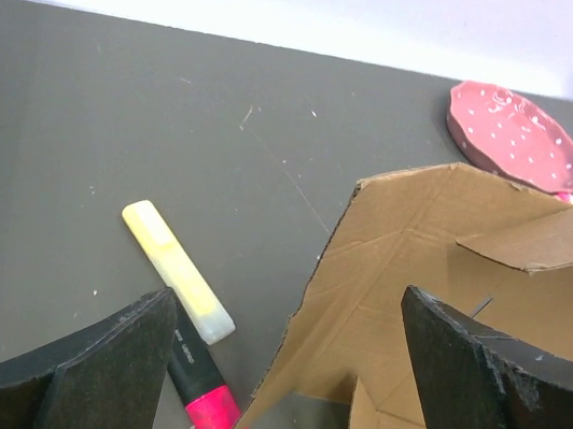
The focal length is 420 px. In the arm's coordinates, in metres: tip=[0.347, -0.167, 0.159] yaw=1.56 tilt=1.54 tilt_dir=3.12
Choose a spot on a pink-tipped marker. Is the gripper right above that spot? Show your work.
Pink-tipped marker: pixel (212, 411)
Where the gripper would land: (221, 404)
Gap right in the picture ≈ -0.004 m
Gap up in the picture ≈ -0.004 m
Picture right, in the arm's axes = (cos(yaw), sin(yaw)) = (cos(1.56), sin(1.56)) = (0.011, 1.000)
Picture up, in the arm's axes = (-sin(yaw), cos(yaw)) = (-1.000, 0.011)
Move = gap right × picture right + gap up × picture up = -0.004 × (0.011, 1.000) + (-0.004) × (-1.000, 0.011) = (0.004, -0.004) m
Goal = tip + move = (0.347, -0.167) + (0.004, -0.004) = (0.351, -0.171) m
Distance to move = √(0.004² + (-0.004)²) = 0.006 m
Lined up (within 0.02 m)? 0.006 < 0.02, so yes
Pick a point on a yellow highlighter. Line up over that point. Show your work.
Yellow highlighter: pixel (177, 270)
Where the gripper would land: (221, 404)
Gap right in the picture ≈ -0.039 m
Gap up in the picture ≈ 0.085 m
Picture right, in the arm's axes = (cos(yaw), sin(yaw)) = (cos(1.56), sin(1.56)) = (0.011, 1.000)
Picture up, in the arm's axes = (-sin(yaw), cos(yaw)) = (-1.000, 0.011)
Move = gap right × picture right + gap up × picture up = -0.039 × (0.011, 1.000) + 0.085 × (-1.000, 0.011) = (-0.085, -0.038) m
Goal = tip + move = (0.347, -0.167) + (-0.085, -0.038) = (0.262, -0.205) m
Distance to move = √((-0.085)² + (-0.038)²) = 0.093 m
Lined up to begin with (within 0.02 m)? 0.093 ≥ 0.02, so no
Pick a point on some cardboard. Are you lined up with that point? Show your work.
Cardboard: pixel (498, 248)
Where the gripper would land: (221, 404)
Gap right in the picture ≈ 0.077 m
Gap up in the picture ≈ 0.023 m
Picture right, in the arm's axes = (cos(yaw), sin(yaw)) = (cos(1.56), sin(1.56)) = (0.011, 1.000)
Picture up, in the arm's axes = (-sin(yaw), cos(yaw)) = (-1.000, 0.011)
Move = gap right × picture right + gap up × picture up = 0.077 × (0.011, 1.000) + 0.023 × (-1.000, 0.011) = (-0.022, 0.077) m
Goal = tip + move = (0.347, -0.167) + (-0.022, 0.077) = (0.325, -0.090) m
Distance to move = √((-0.022)² + 0.077²) = 0.080 m
Lined up (within 0.02 m)? 0.080 ≥ 0.02, so no
